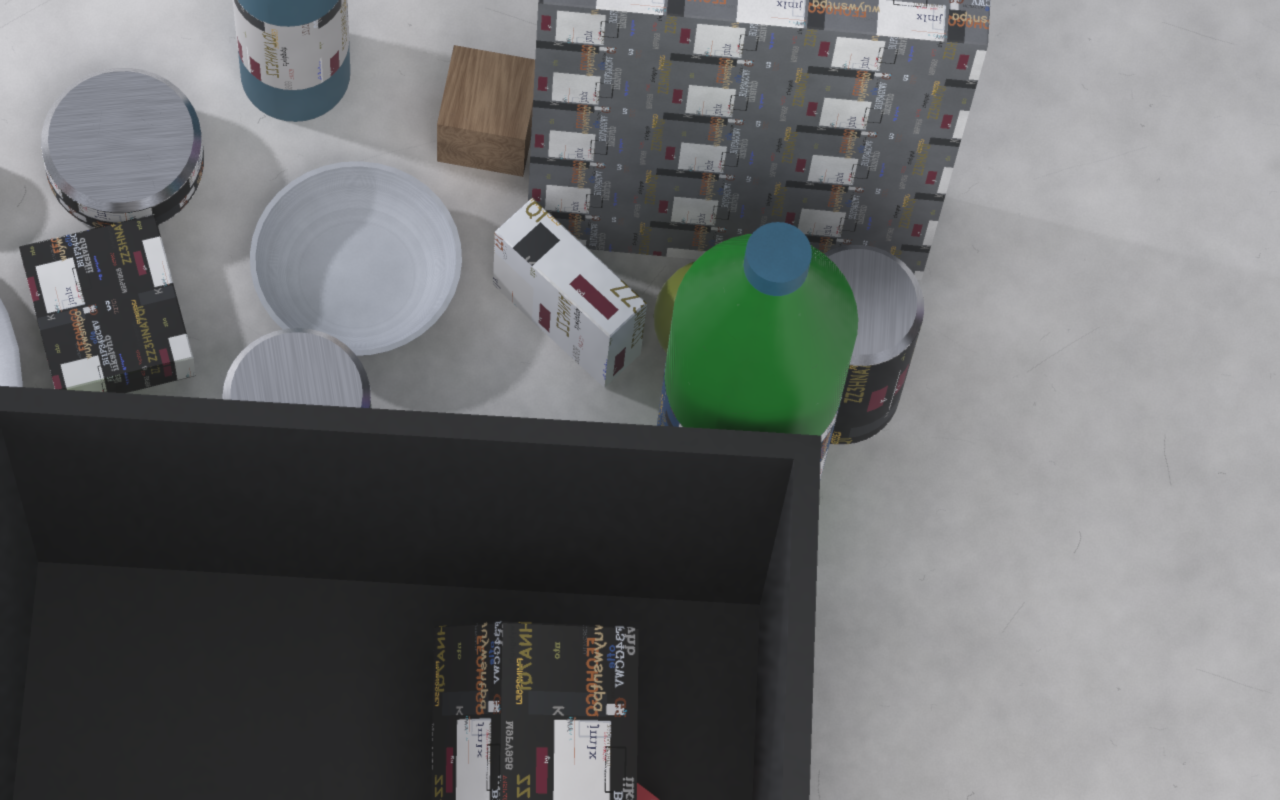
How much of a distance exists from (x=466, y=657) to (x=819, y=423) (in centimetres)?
20.6

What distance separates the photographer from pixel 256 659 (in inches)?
82.49

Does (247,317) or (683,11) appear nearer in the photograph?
(683,11)

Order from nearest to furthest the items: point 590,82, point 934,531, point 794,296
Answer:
point 794,296 → point 590,82 → point 934,531

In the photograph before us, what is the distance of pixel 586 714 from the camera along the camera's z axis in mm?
1974

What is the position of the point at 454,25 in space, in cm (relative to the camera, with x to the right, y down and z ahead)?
(-10.2, -20.6, 223.6)

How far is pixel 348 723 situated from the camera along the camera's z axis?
2.085 meters

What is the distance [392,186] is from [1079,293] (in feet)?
1.227

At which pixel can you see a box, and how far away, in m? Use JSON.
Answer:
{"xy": [752, 119], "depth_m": 2.024}

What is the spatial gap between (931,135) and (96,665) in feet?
1.659

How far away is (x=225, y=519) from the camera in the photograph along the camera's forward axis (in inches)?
80.08

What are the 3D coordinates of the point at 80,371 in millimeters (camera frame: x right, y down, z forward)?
(-292, -15, 2123)

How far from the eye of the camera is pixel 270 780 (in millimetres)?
2072

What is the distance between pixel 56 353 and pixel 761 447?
42.0 centimetres

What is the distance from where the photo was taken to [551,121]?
204.5 centimetres

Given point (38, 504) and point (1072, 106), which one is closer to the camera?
point (38, 504)

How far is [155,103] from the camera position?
217.2 cm

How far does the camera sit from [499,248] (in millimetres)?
2128
